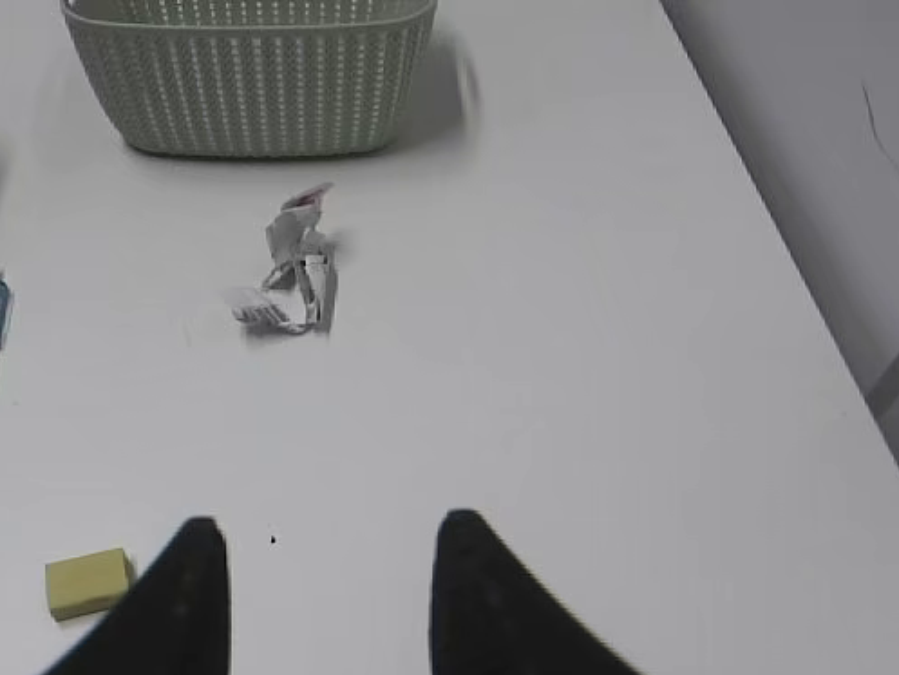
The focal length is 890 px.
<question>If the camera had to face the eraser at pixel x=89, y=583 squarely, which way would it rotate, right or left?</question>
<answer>Left.</answer>
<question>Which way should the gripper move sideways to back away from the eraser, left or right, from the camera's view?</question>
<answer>Right.</answer>
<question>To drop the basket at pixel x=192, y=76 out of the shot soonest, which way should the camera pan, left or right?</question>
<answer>Right.</answer>
